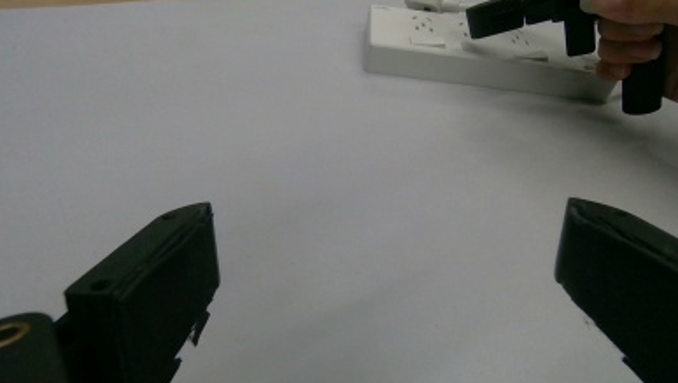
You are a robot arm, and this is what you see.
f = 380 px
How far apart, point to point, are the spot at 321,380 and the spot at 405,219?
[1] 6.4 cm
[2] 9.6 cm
2
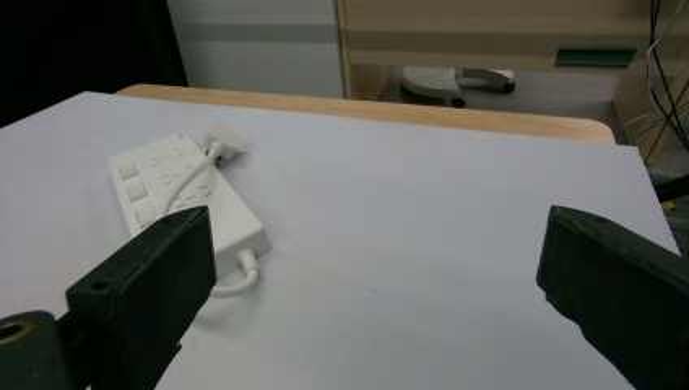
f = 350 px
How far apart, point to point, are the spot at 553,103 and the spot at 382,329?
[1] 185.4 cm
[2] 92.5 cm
1
